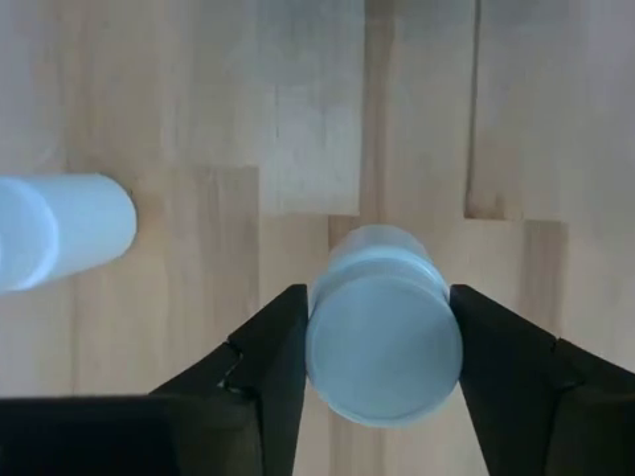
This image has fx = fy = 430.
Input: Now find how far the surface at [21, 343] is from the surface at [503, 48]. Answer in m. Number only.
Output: 0.259
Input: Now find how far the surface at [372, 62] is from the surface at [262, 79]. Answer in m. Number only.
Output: 0.046
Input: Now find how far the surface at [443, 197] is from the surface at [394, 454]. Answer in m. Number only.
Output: 0.121
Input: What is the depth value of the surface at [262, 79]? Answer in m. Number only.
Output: 0.183
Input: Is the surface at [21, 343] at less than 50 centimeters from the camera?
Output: Yes.
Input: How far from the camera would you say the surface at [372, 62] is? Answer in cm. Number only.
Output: 17.5
